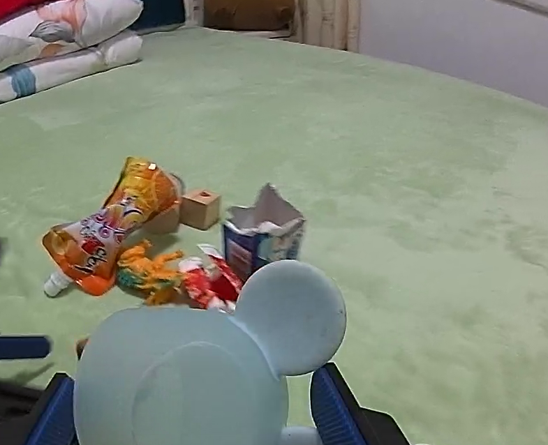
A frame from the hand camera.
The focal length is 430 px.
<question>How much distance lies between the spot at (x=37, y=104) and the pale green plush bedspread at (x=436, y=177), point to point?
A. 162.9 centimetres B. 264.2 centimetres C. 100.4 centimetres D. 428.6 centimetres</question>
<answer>C</answer>
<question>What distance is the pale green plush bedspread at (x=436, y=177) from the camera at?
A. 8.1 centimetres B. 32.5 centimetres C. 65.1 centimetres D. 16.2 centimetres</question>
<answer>C</answer>
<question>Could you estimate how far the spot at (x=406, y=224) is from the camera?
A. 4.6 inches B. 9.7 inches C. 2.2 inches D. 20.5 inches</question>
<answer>D</answer>
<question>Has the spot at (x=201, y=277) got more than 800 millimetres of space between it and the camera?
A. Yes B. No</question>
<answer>B</answer>
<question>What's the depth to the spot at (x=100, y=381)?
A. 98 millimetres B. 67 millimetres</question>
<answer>A</answer>
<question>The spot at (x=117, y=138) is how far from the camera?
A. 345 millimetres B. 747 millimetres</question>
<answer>B</answer>
